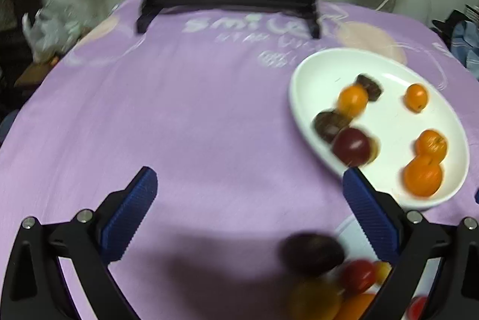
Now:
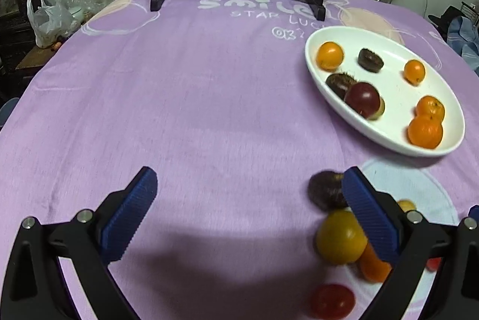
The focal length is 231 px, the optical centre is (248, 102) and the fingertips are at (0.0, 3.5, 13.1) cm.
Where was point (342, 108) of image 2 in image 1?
[327, 162]
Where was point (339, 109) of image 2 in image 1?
[324, 160]
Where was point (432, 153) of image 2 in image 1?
[430, 204]
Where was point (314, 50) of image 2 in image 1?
[303, 82]
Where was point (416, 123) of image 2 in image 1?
[414, 167]
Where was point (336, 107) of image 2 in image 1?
[321, 158]
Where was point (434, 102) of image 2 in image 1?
[435, 138]
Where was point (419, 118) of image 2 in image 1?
[418, 160]
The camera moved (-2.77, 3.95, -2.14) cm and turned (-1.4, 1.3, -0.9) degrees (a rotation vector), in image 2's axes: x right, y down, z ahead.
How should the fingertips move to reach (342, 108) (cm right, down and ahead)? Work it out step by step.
Match in image 1: (327, 162)
Lens distortion: small
Corrected for the turn = (327, 162) rotated by (1.4, -1.3, 0.9) degrees = (320, 157)
Parallax in y = 157 - 108 = 49 px
Pixels from centre = 157 - 102 = 55 px
Depth = (focal length * move down - pixels from centre * move ahead) / parallax = (231 * 3.95 - 55 * (-2.14)) / 49 = (912.45 - (-117.7)) / 49 = 1030.15 / 49 = 21.0 cm
Right of the camera ~ 9.1 cm
Down from the camera ~ 0.6 cm
From the fingertips = (right, down, depth) - fingertips = (9.1, 0.6, 21.0) - (0.0, 3.5, 13.1) = (9.1, -2.9, 7.9) cm
Between the fingers? no
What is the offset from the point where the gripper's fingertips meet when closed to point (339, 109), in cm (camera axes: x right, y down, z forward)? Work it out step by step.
Match in image 1: (324, 160)
Lens distortion: small
Corrected for the turn = (324, 160) rotated by (1.4, -1.3, 0.9) degrees = (317, 155)
Parallax in y = 155 - 109 = 46 px
Pixels from centre = 155 - 102 = 53 px
Depth = (focal length * move down - pixels from centre * move ahead) / parallax = (231 * 3.95 - 53 * (-2.14)) / 46 = (912.45 - (-113.42)) / 46 = 1025.87 / 46 = 22.3 cm
Right of the camera ~ 9.1 cm
Down from the camera ~ 0.7 cm
From the fingertips = (right, down, depth) - fingertips = (9.1, 0.7, 22.3) - (0.0, 3.5, 13.1) = (9.1, -2.8, 9.2) cm
Between the fingers? no
